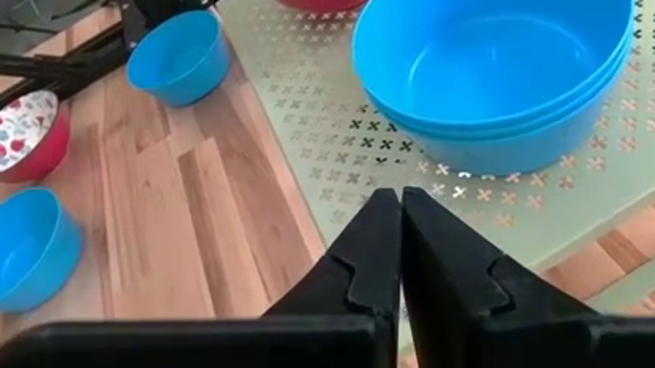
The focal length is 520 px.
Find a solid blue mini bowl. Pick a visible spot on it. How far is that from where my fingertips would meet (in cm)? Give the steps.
Where the fingertips would meet: pixel (403, 209), depth: about 10.9 cm
Solid blue mini bowl: pixel (494, 26), depth: about 26.9 cm
Forward = object depth - fingertip depth = 26.9 - 10.9 = 16.0 cm
Right of the fingertips: about 6.3 cm
Down from the fingertips: about -6.8 cm
Distance = sqrt(forward^2 + right^2 + down^2) = sqrt(16.0^2 + 6.3^2 + (-6.8)^2) = 18.5 cm
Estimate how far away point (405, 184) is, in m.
0.255
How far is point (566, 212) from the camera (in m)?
0.218
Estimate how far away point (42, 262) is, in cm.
45.1
